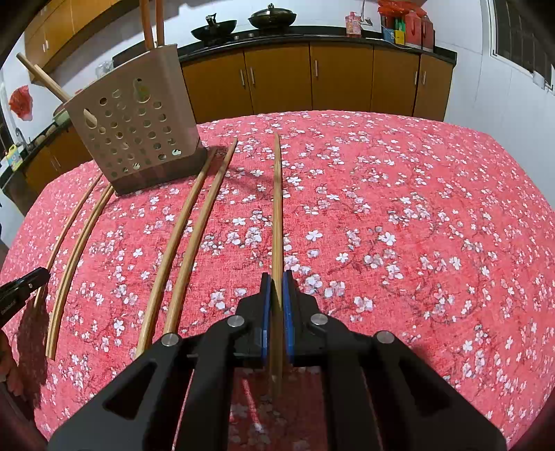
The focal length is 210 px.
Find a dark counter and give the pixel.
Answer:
(312,39)

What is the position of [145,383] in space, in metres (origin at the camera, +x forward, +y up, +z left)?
(0.046, -0.052, 0.043)

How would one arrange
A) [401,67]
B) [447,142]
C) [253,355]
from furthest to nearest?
[401,67] > [447,142] > [253,355]

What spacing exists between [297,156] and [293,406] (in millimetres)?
214

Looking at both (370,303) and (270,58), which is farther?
(270,58)

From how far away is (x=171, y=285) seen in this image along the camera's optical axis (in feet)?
0.435

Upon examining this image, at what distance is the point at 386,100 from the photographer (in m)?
1.139

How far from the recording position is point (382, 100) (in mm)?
1140

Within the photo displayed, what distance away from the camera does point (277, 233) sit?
148 mm

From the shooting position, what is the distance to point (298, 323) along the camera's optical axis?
7.9 centimetres

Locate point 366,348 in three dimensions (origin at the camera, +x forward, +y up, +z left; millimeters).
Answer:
(65, -46, -33)

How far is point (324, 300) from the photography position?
0.386 ft

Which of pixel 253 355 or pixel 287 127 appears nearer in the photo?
pixel 253 355

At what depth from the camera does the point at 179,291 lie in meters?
0.128

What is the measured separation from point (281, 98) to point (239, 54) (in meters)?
0.383

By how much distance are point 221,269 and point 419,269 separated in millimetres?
135

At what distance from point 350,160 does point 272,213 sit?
10.6 centimetres

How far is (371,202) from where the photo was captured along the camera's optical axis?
0.541 feet
